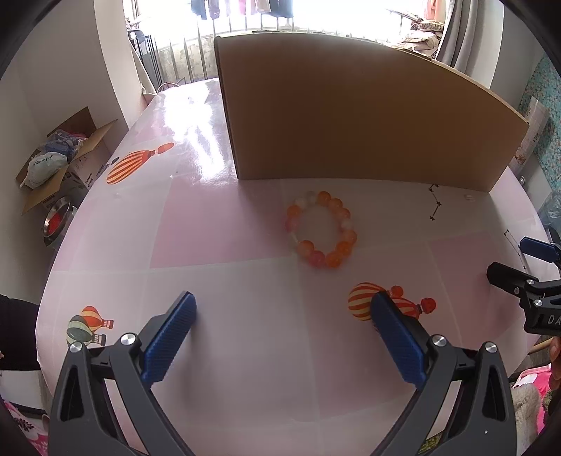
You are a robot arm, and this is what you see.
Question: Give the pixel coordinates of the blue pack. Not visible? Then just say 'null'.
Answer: null

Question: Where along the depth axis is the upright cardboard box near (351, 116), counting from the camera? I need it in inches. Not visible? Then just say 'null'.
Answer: 4.9 in

